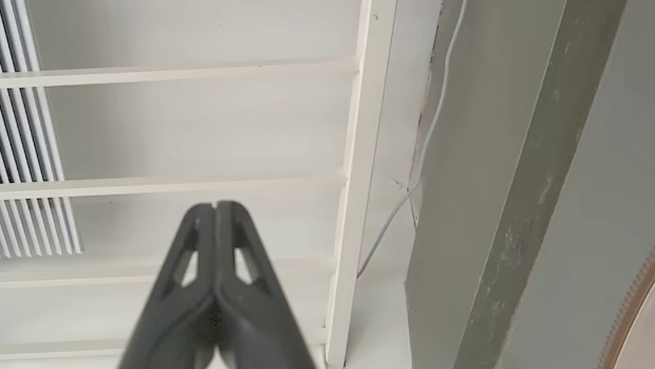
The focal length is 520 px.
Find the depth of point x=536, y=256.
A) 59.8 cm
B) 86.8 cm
B)
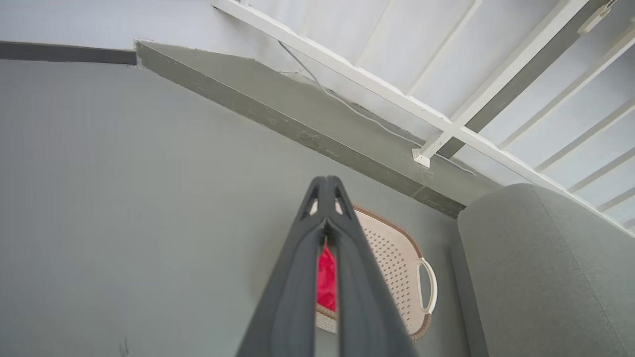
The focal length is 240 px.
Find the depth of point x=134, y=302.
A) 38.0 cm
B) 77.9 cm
A)
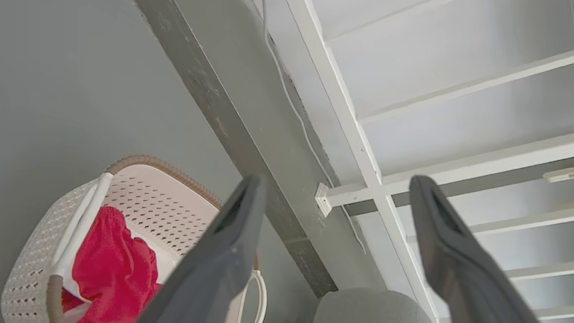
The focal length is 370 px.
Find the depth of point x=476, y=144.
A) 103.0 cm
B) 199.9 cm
A)
